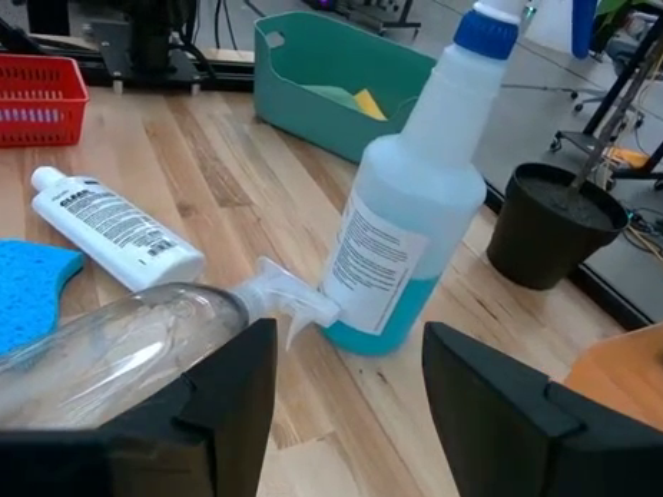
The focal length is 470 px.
### remaining TCP advance to the blue sponge? [inches]
about 7.1 inches

### How far laterally do the gripper fingers have to travel to be aligned with the blue sponge? [inches]
left 8.5 inches

